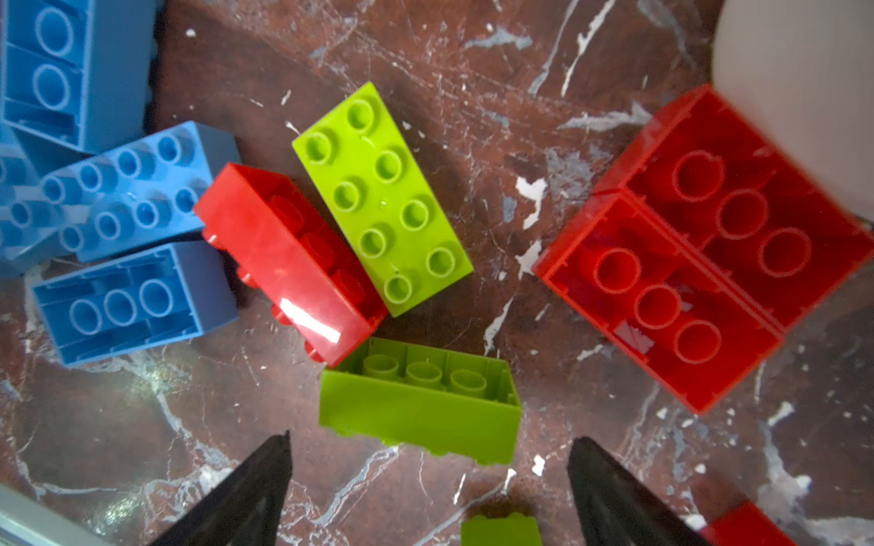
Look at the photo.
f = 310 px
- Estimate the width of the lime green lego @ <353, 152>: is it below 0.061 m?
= yes
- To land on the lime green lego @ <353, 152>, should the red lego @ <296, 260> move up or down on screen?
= up
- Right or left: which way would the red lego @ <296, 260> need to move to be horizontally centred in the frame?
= right
